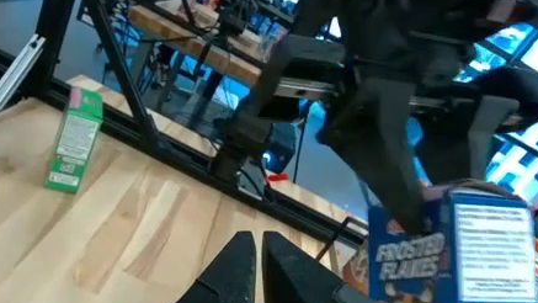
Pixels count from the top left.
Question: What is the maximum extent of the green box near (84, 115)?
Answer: 0.136 meters

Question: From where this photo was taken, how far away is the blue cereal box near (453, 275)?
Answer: 0.176 meters

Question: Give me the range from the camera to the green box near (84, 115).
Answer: 0.484 meters

